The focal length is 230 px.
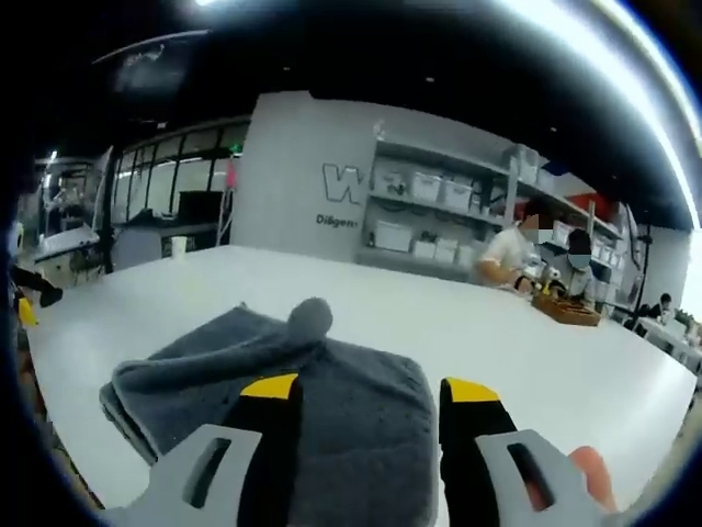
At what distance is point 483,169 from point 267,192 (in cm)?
257.6

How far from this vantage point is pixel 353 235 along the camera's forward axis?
278.8cm

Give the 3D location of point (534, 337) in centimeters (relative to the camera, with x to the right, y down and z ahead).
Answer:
(49.6, 18.4, 51.9)

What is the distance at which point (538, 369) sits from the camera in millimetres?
354

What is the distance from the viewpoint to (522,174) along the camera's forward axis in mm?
1983

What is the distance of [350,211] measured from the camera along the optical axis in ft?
8.940

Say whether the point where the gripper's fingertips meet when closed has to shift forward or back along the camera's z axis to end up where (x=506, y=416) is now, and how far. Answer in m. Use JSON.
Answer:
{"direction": "back", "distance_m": 0.062}

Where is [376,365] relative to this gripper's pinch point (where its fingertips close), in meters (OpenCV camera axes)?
(0.009, 0.085, 0.210)

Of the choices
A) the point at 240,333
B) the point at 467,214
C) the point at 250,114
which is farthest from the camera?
the point at 250,114

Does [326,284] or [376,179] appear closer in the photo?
[326,284]

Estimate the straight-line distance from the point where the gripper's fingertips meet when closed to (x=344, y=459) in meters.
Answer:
0.126

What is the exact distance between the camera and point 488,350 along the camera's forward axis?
0.432 m

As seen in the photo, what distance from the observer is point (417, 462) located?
0.543 ft

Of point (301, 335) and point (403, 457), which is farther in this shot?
point (301, 335)

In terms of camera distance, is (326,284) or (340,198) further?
(340,198)

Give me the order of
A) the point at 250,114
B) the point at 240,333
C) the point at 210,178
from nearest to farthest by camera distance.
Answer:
the point at 240,333, the point at 250,114, the point at 210,178

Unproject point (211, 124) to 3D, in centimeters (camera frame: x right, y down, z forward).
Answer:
(-258.2, -253.1, 266.2)

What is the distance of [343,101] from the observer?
239.1 centimetres

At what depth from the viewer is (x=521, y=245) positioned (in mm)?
1209

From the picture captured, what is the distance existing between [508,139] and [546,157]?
0.771 metres

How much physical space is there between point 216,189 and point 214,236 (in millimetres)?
1201

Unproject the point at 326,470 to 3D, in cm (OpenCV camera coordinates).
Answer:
(-3.3, 17.3, 14.7)

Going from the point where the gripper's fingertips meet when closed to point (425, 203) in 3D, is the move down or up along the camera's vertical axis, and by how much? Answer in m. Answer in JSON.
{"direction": "up", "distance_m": 0.718}

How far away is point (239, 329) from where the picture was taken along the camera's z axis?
0.352m

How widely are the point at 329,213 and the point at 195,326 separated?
254.4 cm

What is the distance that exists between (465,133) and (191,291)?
10.822 ft

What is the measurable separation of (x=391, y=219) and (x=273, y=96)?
2.385m
